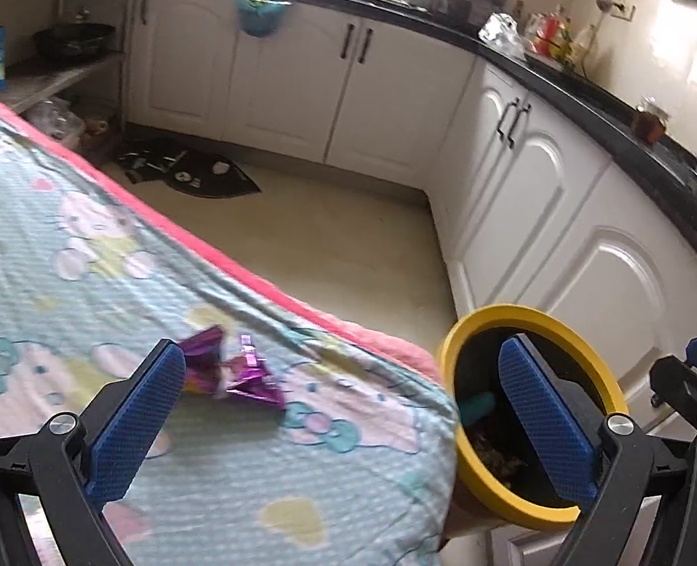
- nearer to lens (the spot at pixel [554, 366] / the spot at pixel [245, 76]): the spot at pixel [554, 366]
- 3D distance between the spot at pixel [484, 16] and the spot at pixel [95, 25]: 63.0 inches
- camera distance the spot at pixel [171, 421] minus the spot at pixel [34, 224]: -1.8 inches
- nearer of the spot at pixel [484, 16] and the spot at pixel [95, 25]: the spot at pixel [95, 25]
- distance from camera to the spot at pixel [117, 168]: 47.5 inches
